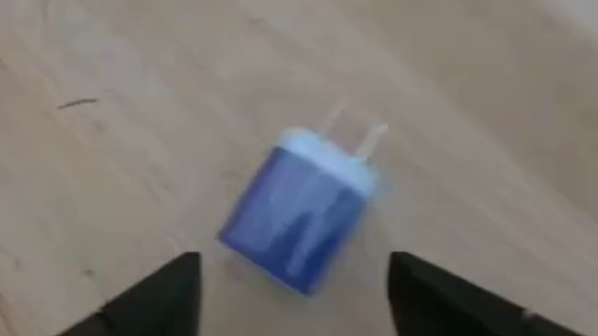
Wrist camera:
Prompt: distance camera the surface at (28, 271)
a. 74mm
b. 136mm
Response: b.

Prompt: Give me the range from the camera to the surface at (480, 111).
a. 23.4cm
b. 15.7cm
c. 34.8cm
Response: b.

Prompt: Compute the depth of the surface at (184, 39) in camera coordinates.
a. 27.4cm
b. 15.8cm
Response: b.

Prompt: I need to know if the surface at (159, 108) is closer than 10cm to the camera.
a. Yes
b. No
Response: b.

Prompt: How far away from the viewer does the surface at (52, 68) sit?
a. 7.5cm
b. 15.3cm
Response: b.

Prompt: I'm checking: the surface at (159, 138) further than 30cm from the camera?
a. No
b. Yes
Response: a.

